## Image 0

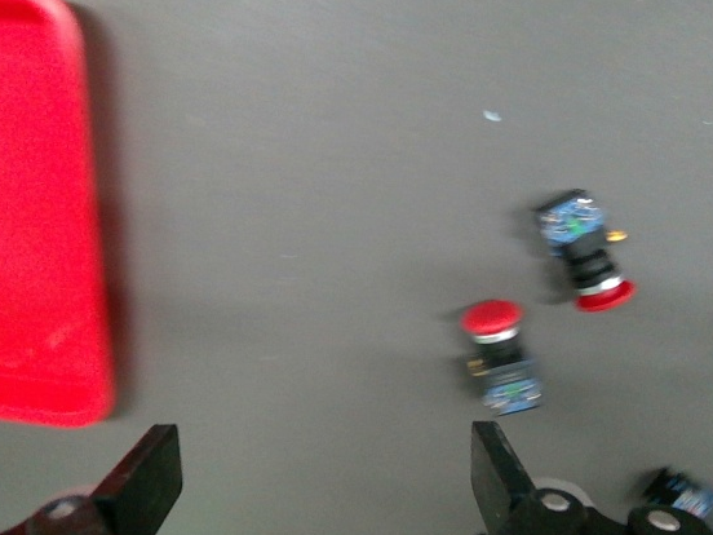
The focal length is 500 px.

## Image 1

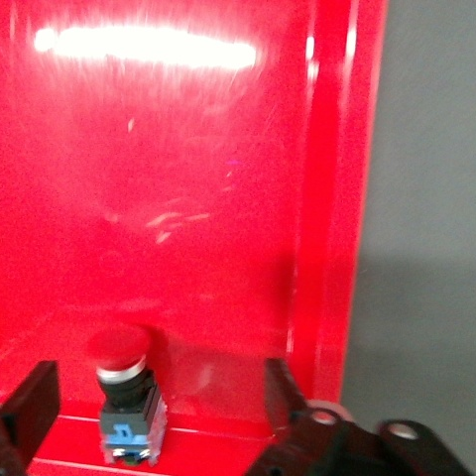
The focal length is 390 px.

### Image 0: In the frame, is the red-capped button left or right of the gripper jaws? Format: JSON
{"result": "right"}

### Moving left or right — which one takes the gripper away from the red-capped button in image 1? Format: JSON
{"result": "right"}

